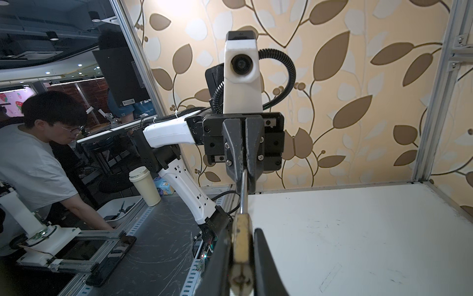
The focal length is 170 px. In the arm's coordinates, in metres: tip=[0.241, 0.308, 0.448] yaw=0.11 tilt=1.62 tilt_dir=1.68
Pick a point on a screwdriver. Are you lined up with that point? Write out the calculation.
Screwdriver: at (242, 255)
Spot straight below the gripper: (240, 238)
Offset right in the picture ≈ 0.002 m
Offset up in the picture ≈ -0.015 m
Picture right, in the arm's axes = (cos(yaw), sin(yaw)) = (cos(0.11), sin(0.11)) = (0.994, 0.110)
Picture up, in the arm's axes = (-sin(yaw), cos(yaw)) = (-0.110, 0.994)
Move = offset right × picture right + offset up × picture up = 0.002 × (0.994, 0.110) + (-0.015) × (-0.110, 0.994) = (0.004, -0.015) m
Goal = tip + move = (0.241, 0.308) + (0.004, -0.015) = (0.245, 0.293) m
Length of the move = √(0.004² + (-0.015)²) = 0.016 m
Lined up (within 0.02 m)? 0.016 < 0.02, so yes
